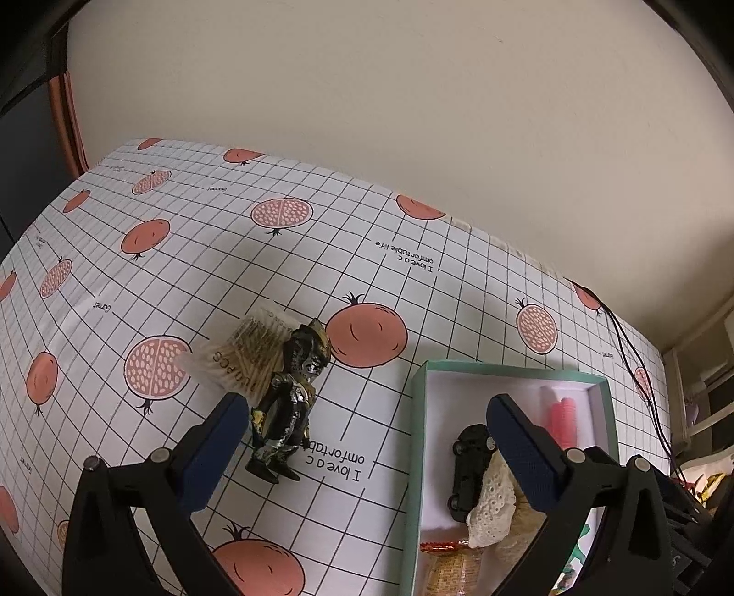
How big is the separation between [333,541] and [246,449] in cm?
9.0

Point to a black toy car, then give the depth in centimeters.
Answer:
(467, 463), 17.4 centimeters

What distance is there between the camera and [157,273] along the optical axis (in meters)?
0.23

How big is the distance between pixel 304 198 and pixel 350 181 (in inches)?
2.84

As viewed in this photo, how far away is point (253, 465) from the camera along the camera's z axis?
14.2 centimetres

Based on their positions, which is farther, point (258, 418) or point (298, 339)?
point (298, 339)

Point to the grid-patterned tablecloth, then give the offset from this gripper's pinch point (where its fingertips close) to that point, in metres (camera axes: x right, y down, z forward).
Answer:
(184, 257), offset (-0.190, -0.096, 0.117)

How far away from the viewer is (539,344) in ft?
0.88

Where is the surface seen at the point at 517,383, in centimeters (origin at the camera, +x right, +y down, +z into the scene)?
(13.9, 6.3, 22.7)

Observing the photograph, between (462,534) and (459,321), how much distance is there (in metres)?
0.19

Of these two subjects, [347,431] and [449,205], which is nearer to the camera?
[347,431]

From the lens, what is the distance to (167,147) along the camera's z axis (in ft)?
1.22

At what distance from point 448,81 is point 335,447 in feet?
1.37

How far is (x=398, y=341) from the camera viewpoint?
0.24m

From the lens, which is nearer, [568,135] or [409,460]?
[409,460]

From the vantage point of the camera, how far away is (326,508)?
159mm

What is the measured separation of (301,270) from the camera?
0.862 ft

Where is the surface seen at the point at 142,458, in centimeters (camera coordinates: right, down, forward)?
(-17.0, 10.9, 14.3)

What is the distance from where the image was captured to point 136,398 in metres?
0.17
